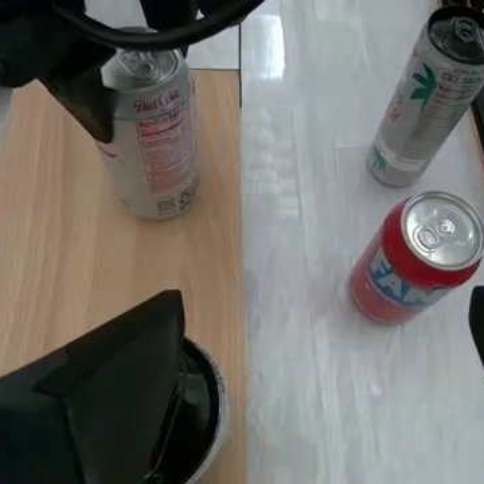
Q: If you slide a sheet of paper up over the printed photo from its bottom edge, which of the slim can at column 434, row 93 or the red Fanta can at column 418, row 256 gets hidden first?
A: the red Fanta can
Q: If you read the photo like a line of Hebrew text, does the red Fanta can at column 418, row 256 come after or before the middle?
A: before
